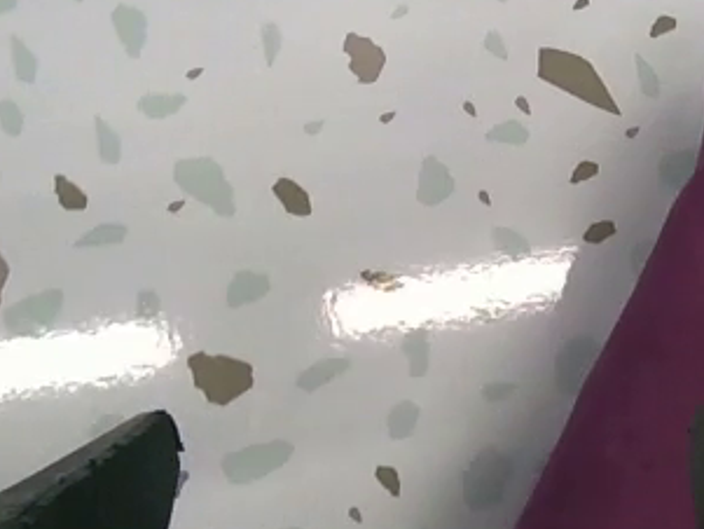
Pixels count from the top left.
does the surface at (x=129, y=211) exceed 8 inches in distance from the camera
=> yes
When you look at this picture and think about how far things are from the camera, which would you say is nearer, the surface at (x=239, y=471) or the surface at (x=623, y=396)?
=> Pretty sure it's the surface at (x=623, y=396).
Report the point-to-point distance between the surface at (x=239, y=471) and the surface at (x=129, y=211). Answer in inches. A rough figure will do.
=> Approximately 3 inches.
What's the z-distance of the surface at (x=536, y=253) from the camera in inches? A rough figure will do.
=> I'd say 11 inches.
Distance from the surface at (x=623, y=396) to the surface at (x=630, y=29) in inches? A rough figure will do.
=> ~5 inches
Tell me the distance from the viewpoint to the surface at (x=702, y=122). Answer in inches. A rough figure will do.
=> The depth is 11 inches.
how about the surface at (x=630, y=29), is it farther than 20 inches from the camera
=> no
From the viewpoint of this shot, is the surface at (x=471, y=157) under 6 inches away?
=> no
